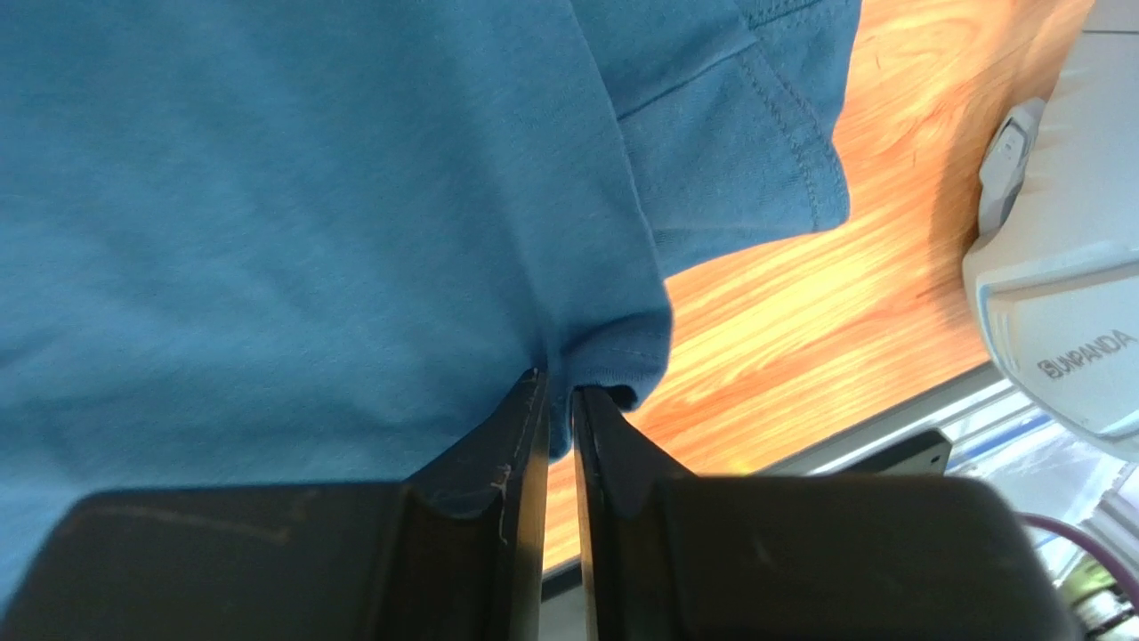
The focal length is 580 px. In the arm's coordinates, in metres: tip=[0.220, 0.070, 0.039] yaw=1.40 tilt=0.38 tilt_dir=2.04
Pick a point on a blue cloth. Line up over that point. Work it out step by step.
Blue cloth: at (361, 203)
Spot straight below the gripper: (550, 364)
Offset right in the image ≈ -0.039 m
Offset up in the image ≈ 0.049 m
Image right, in the arm's axes = (cos(yaw), sin(yaw)) = (cos(1.40), sin(1.40)) = (0.170, 0.985)
Image up, in the arm's axes = (-sin(yaw), cos(yaw)) = (-0.985, 0.170)
Move = offset right × image right + offset up × image up = -0.039 × (0.170, 0.985) + 0.049 × (-0.985, 0.170) = (-0.055, -0.030) m
Target = tip + move = (0.220, 0.070) + (-0.055, -0.030) = (0.165, 0.040) m
Distance to move = √((-0.055)² + (-0.030)²) = 0.063 m
Lined up before the move (within 0.02 m)? 0.063 ≥ 0.02, so no
